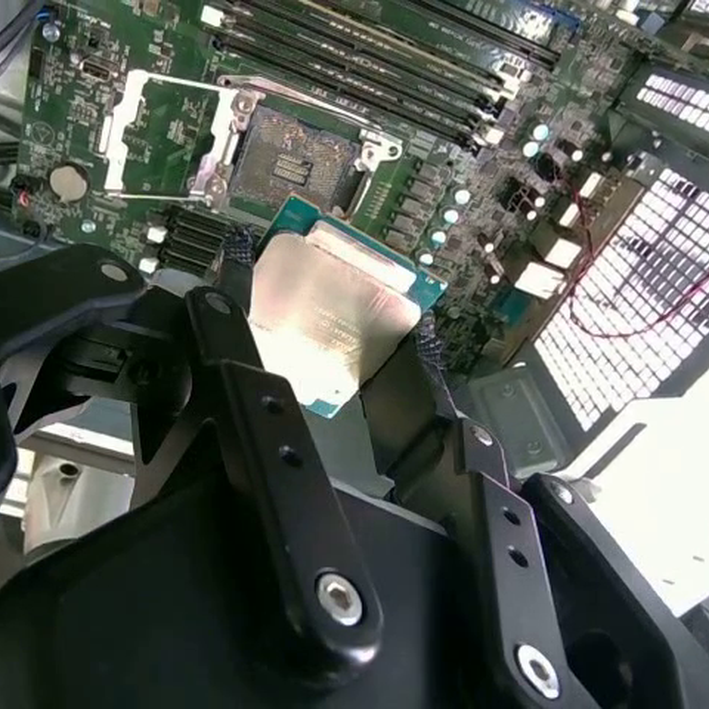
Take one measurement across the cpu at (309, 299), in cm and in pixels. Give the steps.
True span ≈ 4.1 cm
Opposite edges: (255, 261), (389, 356)
Span in pixels = sqrt((389 - 255)^2 + (356 - 261)^2) = 164 px
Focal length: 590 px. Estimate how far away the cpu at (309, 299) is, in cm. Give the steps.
Distance from the camera = focal length * true span / span in pixels = 590 * 4.1 / 164 = 14.8 cm
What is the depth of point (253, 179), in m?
0.321
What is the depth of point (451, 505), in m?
0.099
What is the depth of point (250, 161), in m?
0.315
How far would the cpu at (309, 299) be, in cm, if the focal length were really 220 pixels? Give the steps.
Distance from the camera = focal length * true span / span in pixels = 220 * 4.1 / 164 = 5.5 cm
